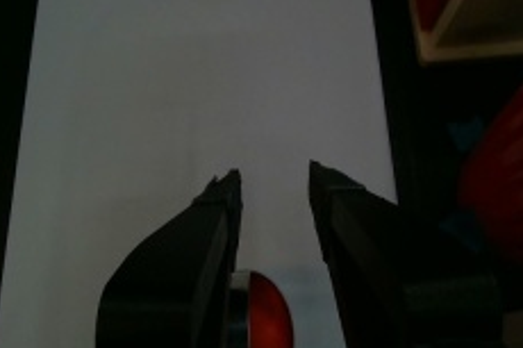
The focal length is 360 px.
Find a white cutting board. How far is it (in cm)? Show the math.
Position in the image: (160, 69)
Endpoints: (24, 133), (391, 181)
Span in the image = sqrt((391 - 24)^2 + (181 - 133)^2) = 370 px
Actual span ≈ 26.2 cm
Depth = focal length * actual span / span in the image = 360 * 26.2 / 370 = 25.5 cm
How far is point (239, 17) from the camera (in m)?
0.27
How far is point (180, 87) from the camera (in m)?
0.26
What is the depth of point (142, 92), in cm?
26.3
